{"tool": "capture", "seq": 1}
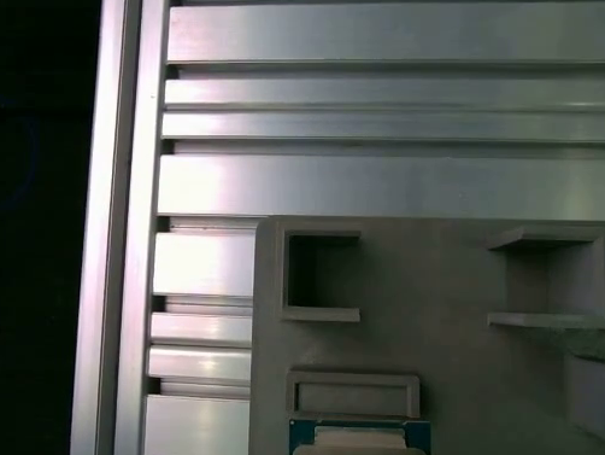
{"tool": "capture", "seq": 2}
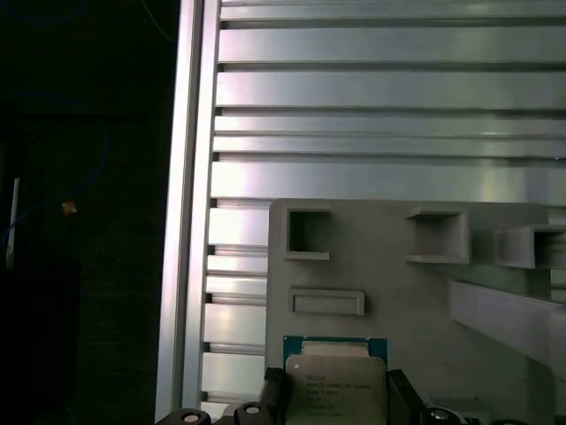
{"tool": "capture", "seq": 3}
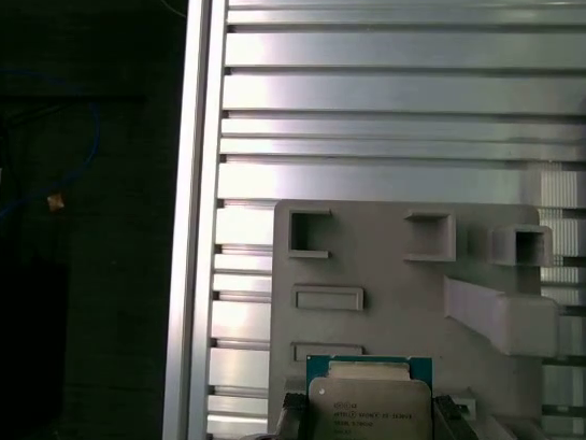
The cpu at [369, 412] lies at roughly 5 in from the camera.
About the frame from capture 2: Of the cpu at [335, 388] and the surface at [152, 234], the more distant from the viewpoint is the surface at [152, 234].
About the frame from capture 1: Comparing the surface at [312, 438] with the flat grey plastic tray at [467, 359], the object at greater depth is the flat grey plastic tray at [467, 359].
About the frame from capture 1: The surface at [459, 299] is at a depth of 9 in.
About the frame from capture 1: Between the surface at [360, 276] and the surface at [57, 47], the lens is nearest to the surface at [360, 276].
